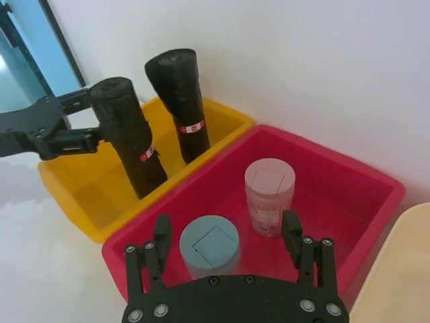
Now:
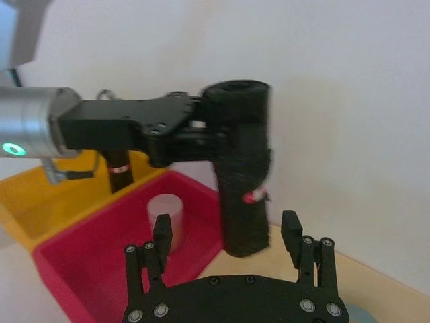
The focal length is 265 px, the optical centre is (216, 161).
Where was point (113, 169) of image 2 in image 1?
[185, 129]
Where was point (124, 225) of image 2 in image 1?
[208, 203]
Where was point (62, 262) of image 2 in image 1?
hidden
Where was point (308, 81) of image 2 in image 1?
out of view
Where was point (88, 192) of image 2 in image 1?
hidden
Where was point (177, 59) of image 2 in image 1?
out of view
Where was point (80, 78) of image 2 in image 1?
[128, 17]
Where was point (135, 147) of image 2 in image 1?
moved
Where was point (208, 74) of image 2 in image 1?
out of view
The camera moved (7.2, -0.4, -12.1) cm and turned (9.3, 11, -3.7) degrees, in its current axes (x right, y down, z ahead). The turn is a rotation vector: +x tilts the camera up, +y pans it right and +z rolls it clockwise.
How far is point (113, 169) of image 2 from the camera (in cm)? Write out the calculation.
In image 1: (185, 129)
Lens distortion: small
With the camera's turn undone = (185, 129) rotated by (-9.3, -11, 3.7) degrees = (133, 168)
Shift in x = 133 - 113 = 20 px
Pixels from centre = 133 - 216 = -83 px
Depth = (focal length * move right - pixels from centre * move ahead) / shift = (265 * 7.2 - (-83) * (-12.1)) / 20 = (1908 - 1004.3) / 20 = 903.7 / 20 = 45.2 cm
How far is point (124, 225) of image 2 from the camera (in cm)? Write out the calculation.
In image 1: (208, 203)
Lens distortion: small
With the camera's turn undone = (208, 203) rotated by (-9.3, -11, 3.7) degrees = (150, 248)
Shift in x = 150 - 124 = 26 px
Pixels from centre = 150 - 216 = -66 px
Depth = (focal length * move right - pixels from centre * move ahead) / shift = (265 * 7.2 - (-66) * (-12.1)) / 26 = (1908 - 798.6) / 26 = 1109.4 / 26 = 42.7 cm
